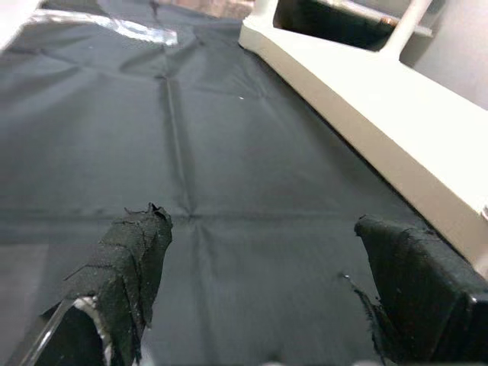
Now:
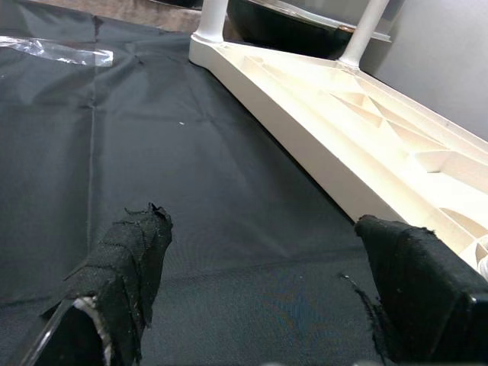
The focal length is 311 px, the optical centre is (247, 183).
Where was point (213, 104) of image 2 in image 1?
[265, 84]
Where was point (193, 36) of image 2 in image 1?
[244, 21]
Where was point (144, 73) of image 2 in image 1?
[205, 52]
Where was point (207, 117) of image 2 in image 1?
[261, 94]
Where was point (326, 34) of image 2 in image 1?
[369, 25]
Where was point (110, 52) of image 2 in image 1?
[175, 32]
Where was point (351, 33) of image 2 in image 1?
[394, 25]
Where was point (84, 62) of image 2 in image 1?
[155, 40]
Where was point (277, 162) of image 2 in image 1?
[325, 137]
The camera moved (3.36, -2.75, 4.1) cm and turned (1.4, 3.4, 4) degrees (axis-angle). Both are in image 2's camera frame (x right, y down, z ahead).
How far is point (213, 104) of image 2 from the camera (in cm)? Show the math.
In image 1: (265, 84)
Lens distortion: small
Without the rotation = (265, 84) rotated by (-1.4, -3.4, -4) degrees = (240, 92)
Shift in x = 240 - 213 = 27 px
Pixels from centre = 240 - 247 = -7 px
Depth = (focal length · move right - pixels from centre · move ahead) / shift = (311 · 3.36 - (-7) · 4.1) / 27 = (1044.96 - (-28.7)) / 27 = 1073.66 / 27 = 39.8 cm
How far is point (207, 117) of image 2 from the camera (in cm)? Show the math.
In image 1: (261, 94)
Lens distortion: small
Without the rotation = (261, 94) rotated by (-1.4, -3.4, -4) degrees = (237, 102)
Shift in x = 237 - 207 = 30 px
Pixels from centre = 237 - 247 = -10 px
Depth = (focal length · move right - pixels from centre · move ahead) / shift = (311 · 3.36 - (-10) · 4.1) / 30 = (1044.96 - (-41)) / 30 = 1085.96 / 30 = 36.2 cm
